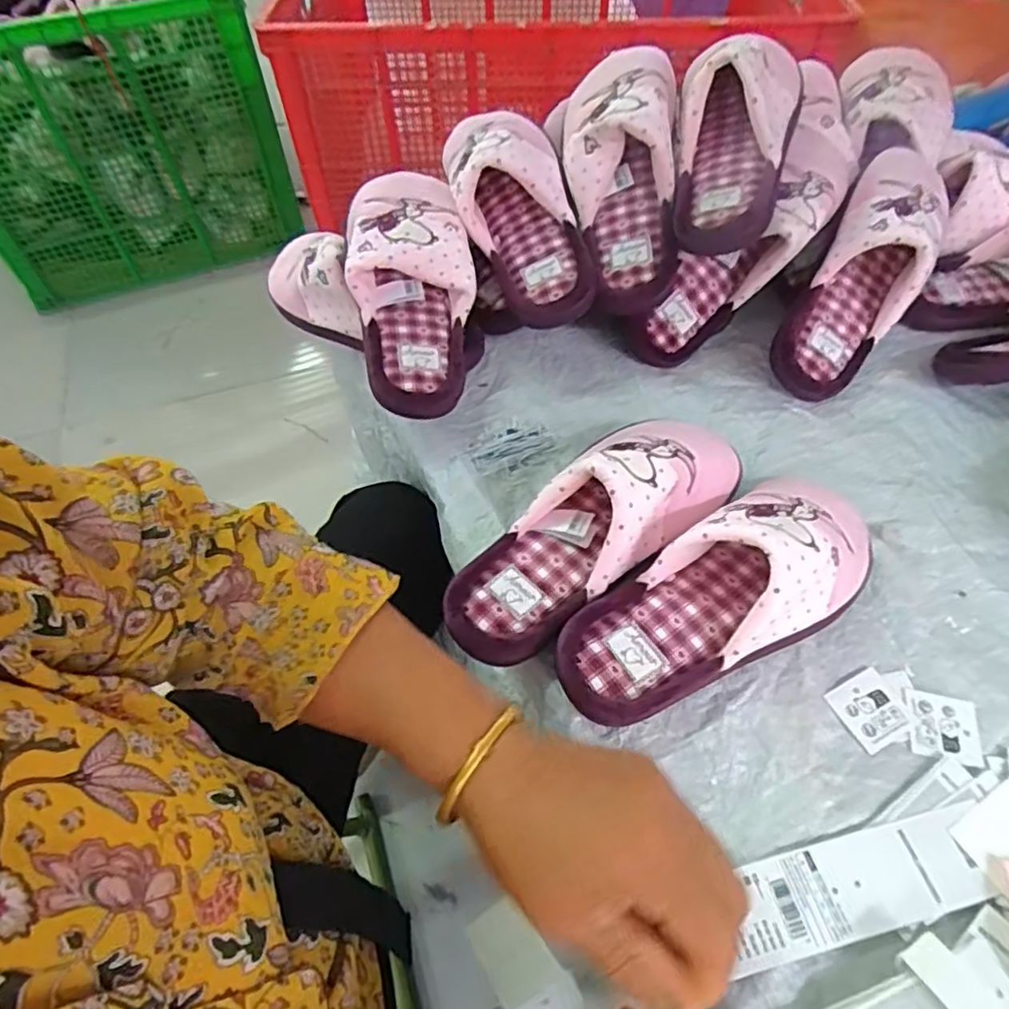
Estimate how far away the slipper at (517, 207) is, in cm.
55.5
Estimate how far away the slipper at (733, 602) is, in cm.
40.2
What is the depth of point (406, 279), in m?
0.497
